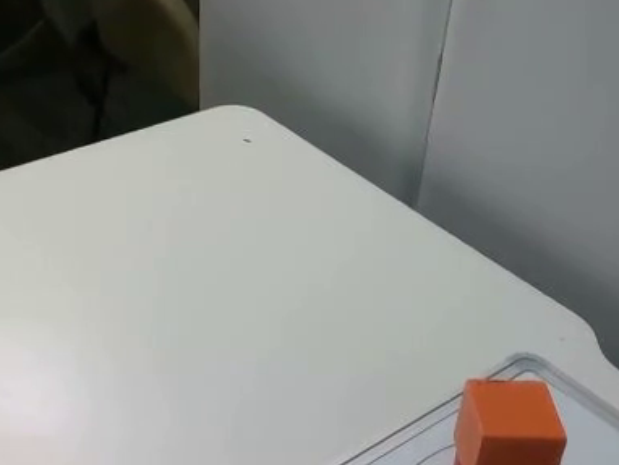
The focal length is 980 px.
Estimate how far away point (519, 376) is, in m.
0.76
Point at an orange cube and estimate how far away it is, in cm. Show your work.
Pixel: (509, 433)
Edge pixels: (456, 438), (564, 438)
Size in pixels = 564 - 456 = 108 px
True size ≈ 6.7 cm
Distance = focal length * true size / size in pixels = 980 * 6.7 / 108 = 60.8 cm
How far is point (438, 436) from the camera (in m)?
0.70
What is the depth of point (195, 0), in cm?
195.3
